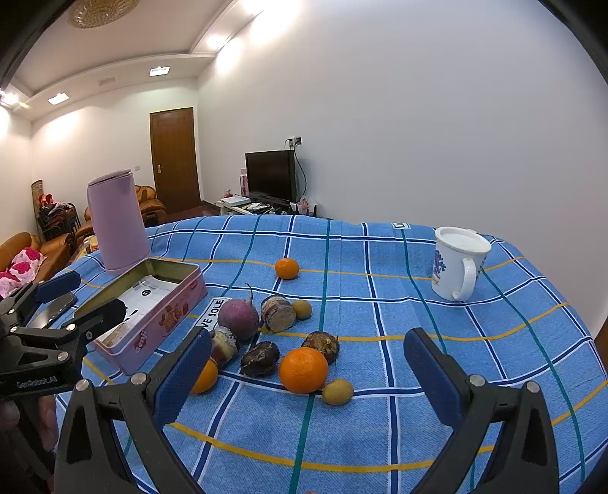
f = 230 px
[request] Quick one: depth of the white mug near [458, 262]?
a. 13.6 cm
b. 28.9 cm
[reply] b.
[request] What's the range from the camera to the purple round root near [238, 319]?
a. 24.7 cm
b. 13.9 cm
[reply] a.
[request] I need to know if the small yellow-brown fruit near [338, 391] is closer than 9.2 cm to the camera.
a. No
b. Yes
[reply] a.
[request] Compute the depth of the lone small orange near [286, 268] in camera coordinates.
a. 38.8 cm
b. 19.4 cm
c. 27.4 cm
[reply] a.
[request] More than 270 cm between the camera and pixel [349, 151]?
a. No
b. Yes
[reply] a.
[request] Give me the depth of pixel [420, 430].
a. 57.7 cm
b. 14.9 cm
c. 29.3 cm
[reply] b.
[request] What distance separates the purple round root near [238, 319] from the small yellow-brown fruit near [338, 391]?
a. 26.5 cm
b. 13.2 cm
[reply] b.
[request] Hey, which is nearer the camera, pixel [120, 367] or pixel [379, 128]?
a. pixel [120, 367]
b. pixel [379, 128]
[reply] a.
